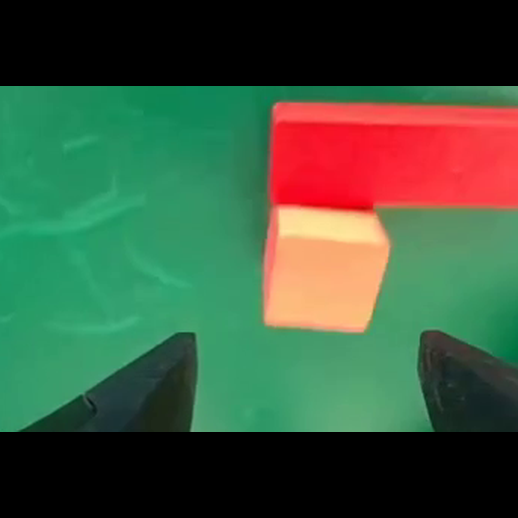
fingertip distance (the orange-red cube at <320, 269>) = 2.1 centimeters.
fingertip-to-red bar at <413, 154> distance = 5.4 centimeters.
